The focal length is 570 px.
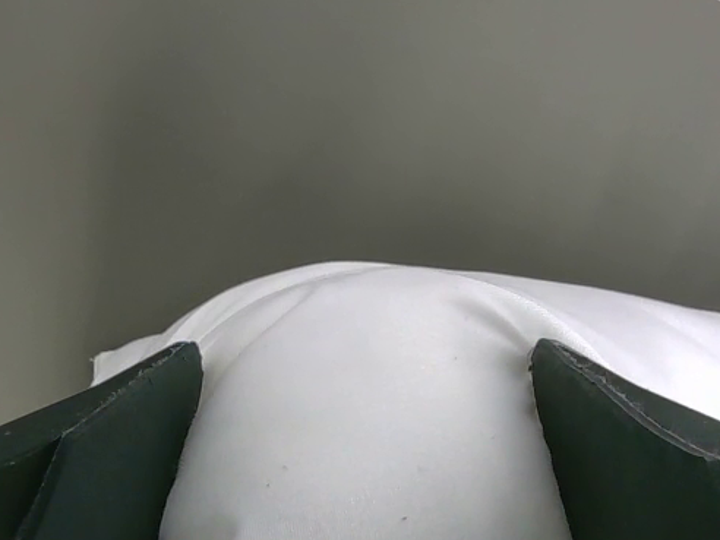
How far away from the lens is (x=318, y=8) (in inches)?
13.84

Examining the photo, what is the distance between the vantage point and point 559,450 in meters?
0.13

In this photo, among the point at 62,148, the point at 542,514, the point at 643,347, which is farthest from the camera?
the point at 62,148

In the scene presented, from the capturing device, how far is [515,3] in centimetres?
39.5

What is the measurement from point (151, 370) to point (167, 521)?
0.03 metres

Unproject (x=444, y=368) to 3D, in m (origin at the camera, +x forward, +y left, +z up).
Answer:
(0.136, -0.020, -0.023)

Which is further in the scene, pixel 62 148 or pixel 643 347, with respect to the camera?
pixel 62 148

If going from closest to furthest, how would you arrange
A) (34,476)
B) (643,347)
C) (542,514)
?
(34,476)
(542,514)
(643,347)

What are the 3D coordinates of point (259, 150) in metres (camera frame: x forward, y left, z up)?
(0.344, 0.060, 0.072)

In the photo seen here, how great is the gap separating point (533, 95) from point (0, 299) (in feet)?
1.17

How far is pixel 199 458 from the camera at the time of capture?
0.12m

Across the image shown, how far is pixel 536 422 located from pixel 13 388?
29.2 cm

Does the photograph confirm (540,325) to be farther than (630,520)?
Yes

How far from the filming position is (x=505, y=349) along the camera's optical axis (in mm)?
145

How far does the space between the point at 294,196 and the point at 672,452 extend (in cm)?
29.3

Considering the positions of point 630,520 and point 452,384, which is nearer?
point 630,520

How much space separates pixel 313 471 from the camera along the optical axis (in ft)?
0.38

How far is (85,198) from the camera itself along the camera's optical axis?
316mm

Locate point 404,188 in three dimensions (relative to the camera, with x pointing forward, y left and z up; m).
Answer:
(0.374, -0.029, 0.053)

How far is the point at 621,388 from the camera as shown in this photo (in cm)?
10.6

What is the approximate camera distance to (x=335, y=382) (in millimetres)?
130

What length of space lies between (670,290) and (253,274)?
1.077 ft

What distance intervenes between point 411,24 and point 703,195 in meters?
0.28
